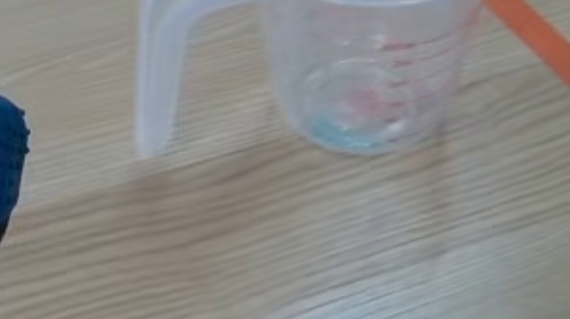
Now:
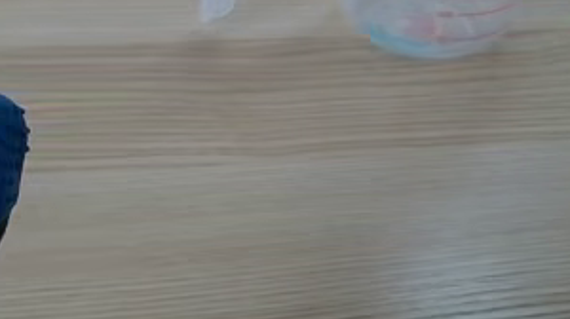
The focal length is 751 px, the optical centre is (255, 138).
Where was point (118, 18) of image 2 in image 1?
[51, 163]
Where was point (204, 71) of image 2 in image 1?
[157, 219]
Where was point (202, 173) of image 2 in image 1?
out of view
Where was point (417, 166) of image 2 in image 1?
[395, 298]
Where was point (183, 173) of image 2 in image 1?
out of view
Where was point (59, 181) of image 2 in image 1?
out of view
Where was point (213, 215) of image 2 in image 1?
out of view
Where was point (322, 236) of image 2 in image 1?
out of view
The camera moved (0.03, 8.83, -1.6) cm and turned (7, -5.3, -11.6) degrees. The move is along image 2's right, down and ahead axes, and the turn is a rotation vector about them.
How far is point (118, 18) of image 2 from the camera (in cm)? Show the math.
Match in image 1: (51, 163)
Lens distortion: small
Without the rotation = (51, 163) rotated by (-7, 5.3, 11.6) degrees = (112, 219)
Disparity in y = 219 - 18 = 201 px
Pixels from centre = 219 - 138 = 81 px
Depth = (focal length * move down - pixels from centre * move ahead) / disparity = (751 * 8.83 - 81 * (-1.6)) / 201 = (6631.33 - (-129.6)) / 201 = 6760.93 / 201 = 33.6 cm
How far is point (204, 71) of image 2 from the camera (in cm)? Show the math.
Match in image 1: (157, 219)
Lens distortion: small
Without the rotation = (157, 219) rotated by (-7, 5.3, 11.6) degrees = (202, 297)
Disparity in y = 297 - 71 = 226 px
Pixels from centre = 297 - 138 = 159 px
Depth = (focal length * move down - pixels from centre * move ahead) / disparity = (751 * 8.83 - 159 * (-1.6)) / 226 = (6631.33 - (-254.4)) / 226 = 6885.73 / 226 = 30.5 cm
